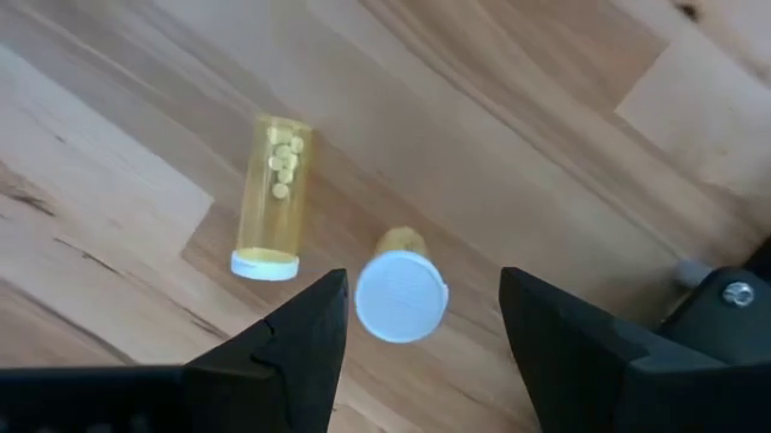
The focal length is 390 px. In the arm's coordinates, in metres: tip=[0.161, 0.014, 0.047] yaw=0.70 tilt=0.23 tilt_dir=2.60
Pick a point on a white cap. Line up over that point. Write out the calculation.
White cap: pixel (402, 295)
Where the gripper would land: (431, 280)
Gap right in the picture ≈ -0.008 m
Gap up in the picture ≈ -0.004 m
Picture right, in the arm's axes = (cos(yaw), sin(yaw)) = (cos(0.70), sin(0.70)) = (0.765, 0.644)
Picture up, in the arm's axes = (-sin(yaw), cos(yaw)) = (-0.644, 0.765)
Move = gap right · picture right + gap up · picture up = -0.008 · (0.765, 0.644) + (-0.004) · (-0.644, 0.765) = (-0.004, -0.008) m
Goal = tip + move = (0.161, 0.014) + (-0.004, -0.008) = (0.157, 0.006) m
Length of the move = √((-0.004)² + (-0.008)²) = 0.009 m
Lined up before the move (within 0.02 m)? 0.009 < 0.02, so yes
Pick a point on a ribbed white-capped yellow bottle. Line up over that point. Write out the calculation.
Ribbed white-capped yellow bottle: pixel (266, 254)
Where the gripper would land: (431, 280)
Gap right in the picture ≈ -0.066 m
Gap up in the picture ≈ -0.004 m
Picture right, in the arm's axes = (cos(yaw), sin(yaw)) = (cos(0.70), sin(0.70)) = (0.765, 0.644)
Picture up, in the arm's axes = (-sin(yaw), cos(yaw)) = (-0.644, 0.765)
Move = gap right · picture right + gap up · picture up = -0.066 · (0.765, 0.644) + (-0.004) · (-0.644, 0.765) = (-0.048, -0.046) m
Goal = tip + move = (0.161, 0.014) + (-0.048, -0.046) = (0.113, -0.032) m
Length of the move = √((-0.048)² + (-0.046)²) = 0.066 m
Lined up before the move (within 0.02 m)? 0.066 ≥ 0.02, so no
